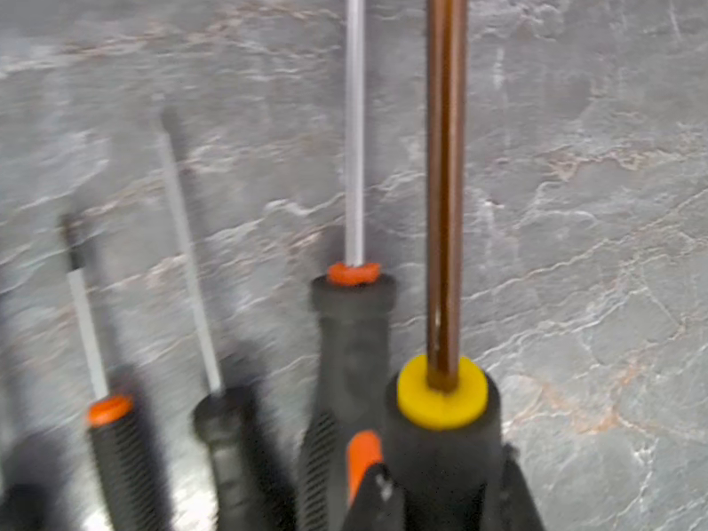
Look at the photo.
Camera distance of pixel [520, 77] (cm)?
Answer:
About 17.7 centimeters.
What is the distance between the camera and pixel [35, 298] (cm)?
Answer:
About 18.1 centimeters.
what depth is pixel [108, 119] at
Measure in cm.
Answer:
About 17.1 centimeters.
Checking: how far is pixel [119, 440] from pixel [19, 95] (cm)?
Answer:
About 9.1 centimeters.
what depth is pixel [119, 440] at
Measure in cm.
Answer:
About 18.2 centimeters.
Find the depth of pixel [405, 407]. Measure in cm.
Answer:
About 8.4 centimeters.
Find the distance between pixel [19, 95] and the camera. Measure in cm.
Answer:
About 16.8 centimeters.
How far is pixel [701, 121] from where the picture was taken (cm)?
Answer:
About 18.5 centimeters.
